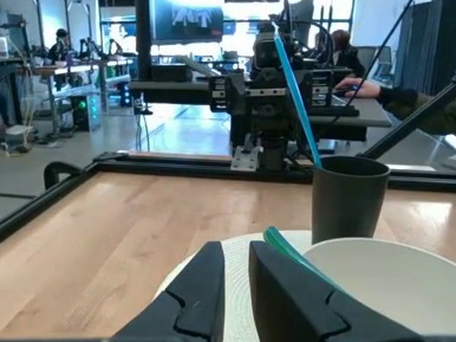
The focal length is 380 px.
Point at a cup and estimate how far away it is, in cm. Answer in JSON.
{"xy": [350, 182], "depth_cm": 37.2}
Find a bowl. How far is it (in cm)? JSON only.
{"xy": [399, 278], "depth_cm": 34.9}
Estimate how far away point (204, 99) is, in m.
1.168
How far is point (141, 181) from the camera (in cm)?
75.3
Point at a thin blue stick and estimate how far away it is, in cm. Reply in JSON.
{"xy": [284, 58], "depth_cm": 50.4}
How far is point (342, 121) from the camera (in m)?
1.029
